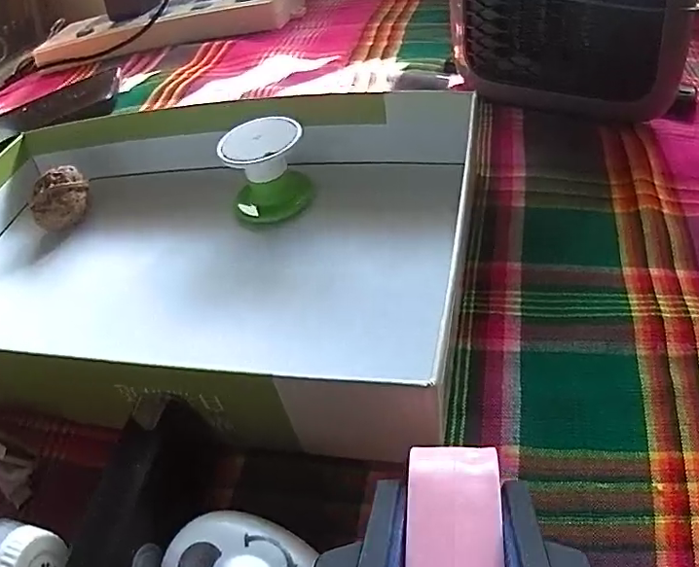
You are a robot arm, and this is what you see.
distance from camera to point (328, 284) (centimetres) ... 21
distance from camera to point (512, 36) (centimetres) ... 26
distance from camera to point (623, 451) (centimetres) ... 14
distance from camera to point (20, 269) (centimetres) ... 25
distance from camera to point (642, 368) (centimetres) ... 16
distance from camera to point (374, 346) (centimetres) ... 18
